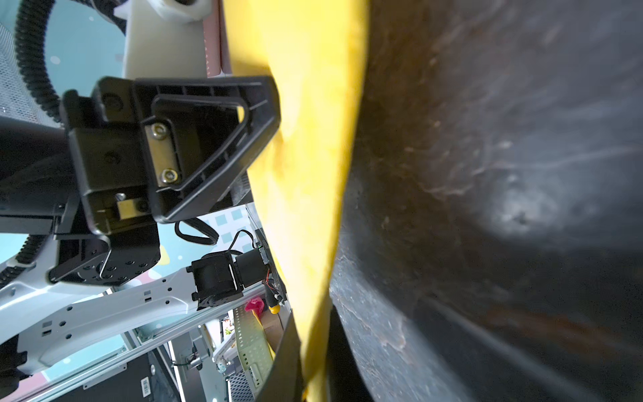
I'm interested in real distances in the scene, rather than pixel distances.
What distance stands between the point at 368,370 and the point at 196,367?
102.3cm

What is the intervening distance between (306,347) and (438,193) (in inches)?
2.21

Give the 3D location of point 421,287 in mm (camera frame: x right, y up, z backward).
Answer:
(35, -29, -74)

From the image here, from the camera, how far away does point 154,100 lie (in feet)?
0.315

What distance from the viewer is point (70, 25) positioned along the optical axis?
1.690 feet

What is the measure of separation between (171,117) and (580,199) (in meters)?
0.132

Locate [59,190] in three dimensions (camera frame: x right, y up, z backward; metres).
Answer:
(-0.156, 0.001, -0.137)

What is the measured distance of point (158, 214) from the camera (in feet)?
0.332

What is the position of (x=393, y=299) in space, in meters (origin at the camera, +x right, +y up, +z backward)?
(0.031, -0.041, -0.092)

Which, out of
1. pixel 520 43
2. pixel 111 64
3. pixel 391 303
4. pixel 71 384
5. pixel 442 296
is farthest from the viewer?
pixel 71 384

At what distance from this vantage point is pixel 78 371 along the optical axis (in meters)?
0.638

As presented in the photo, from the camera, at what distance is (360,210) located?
0.095 m

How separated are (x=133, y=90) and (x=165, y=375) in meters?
1.061

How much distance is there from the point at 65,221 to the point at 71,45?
649mm

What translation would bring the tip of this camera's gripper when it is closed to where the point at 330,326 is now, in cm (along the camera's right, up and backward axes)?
(0.6, 0.7, 1.6)

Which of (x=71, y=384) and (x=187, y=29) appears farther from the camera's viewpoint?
(x=71, y=384)

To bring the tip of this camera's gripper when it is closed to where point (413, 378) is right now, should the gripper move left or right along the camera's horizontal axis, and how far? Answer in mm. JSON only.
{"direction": "right", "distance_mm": 42}

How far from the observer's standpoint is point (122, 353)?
2.187 feet

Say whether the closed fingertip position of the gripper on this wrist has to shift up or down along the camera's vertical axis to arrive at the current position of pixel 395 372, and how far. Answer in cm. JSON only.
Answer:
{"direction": "down", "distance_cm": 3.1}

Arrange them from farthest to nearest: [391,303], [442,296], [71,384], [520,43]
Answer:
1. [71,384]
2. [391,303]
3. [442,296]
4. [520,43]

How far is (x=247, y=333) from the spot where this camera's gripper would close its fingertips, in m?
0.745

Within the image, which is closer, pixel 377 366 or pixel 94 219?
pixel 94 219

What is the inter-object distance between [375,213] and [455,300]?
0.035 metres

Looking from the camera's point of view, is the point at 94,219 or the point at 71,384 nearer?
the point at 94,219

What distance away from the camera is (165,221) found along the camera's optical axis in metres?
0.103

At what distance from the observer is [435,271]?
66 millimetres

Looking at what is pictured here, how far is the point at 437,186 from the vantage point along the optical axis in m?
0.057
